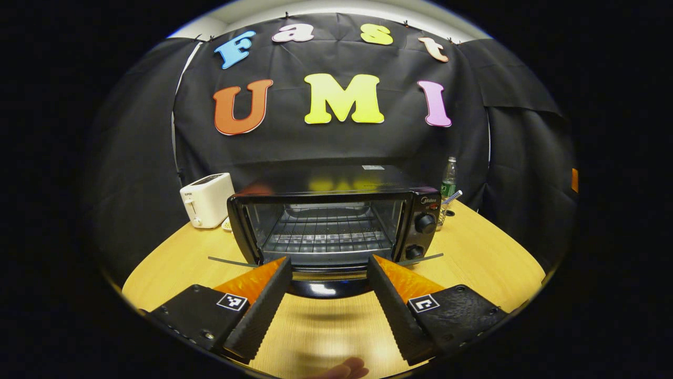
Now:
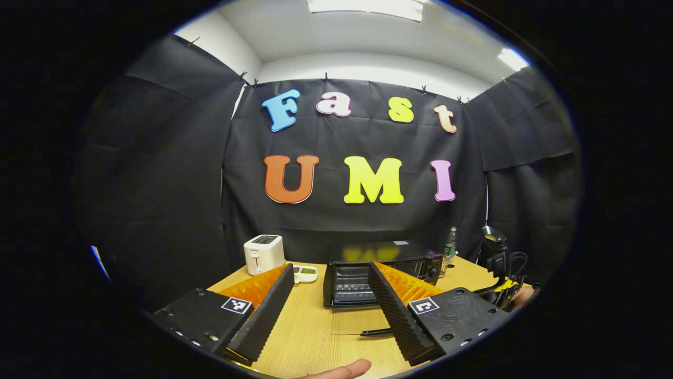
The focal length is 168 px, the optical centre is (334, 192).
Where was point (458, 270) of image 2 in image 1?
[458, 221]
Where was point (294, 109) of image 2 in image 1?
[248, 45]
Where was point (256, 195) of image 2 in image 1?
[205, 134]
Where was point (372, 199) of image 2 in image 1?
[342, 117]
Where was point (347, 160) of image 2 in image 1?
[308, 78]
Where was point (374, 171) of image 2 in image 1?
[343, 87]
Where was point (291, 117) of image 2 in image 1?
[243, 52]
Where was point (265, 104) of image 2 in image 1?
[217, 50]
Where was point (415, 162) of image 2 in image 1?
[397, 80]
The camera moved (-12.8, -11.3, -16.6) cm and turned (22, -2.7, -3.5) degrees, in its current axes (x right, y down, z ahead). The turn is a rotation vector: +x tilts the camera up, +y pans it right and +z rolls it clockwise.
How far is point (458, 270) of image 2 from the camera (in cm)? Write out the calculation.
Match in image 1: (458, 221)
Lens distortion: too large to triangulate
Depth ≈ 50.2 cm
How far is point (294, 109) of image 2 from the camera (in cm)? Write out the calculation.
Match in image 1: (248, 45)
Lens distortion: too large to triangulate
Depth ≈ 92.4 cm
